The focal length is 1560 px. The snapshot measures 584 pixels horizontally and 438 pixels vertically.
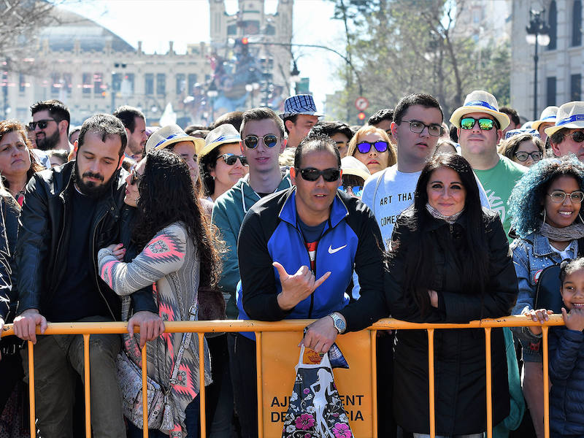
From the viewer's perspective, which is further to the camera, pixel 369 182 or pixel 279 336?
pixel 369 182

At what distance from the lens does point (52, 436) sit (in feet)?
26.8

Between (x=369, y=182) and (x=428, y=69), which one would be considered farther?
(x=428, y=69)

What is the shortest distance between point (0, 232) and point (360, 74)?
223ft

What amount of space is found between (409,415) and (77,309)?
187cm

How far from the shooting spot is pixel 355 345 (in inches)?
317

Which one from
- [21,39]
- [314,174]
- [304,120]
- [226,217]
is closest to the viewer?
[314,174]

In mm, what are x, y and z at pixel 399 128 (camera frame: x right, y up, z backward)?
(702, 592, -10159)

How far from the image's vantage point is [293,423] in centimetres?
740

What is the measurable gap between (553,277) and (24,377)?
9.96ft

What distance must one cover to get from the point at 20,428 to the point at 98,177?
170 centimetres

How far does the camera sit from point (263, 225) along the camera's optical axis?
25.9 ft

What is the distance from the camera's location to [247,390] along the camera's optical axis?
8.26 m

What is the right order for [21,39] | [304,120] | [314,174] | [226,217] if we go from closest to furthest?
[314,174]
[226,217]
[304,120]
[21,39]

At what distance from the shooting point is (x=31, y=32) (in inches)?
1905

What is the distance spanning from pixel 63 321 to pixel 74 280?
23 centimetres

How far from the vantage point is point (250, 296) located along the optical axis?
25.6 ft

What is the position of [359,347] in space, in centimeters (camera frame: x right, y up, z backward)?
(35, -66, -806)

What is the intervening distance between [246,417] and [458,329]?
123 centimetres

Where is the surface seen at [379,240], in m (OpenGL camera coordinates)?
(0.45, -0.11, -8.06)

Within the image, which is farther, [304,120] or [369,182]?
[304,120]

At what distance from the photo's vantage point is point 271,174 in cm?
1012

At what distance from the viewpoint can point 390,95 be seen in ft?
255
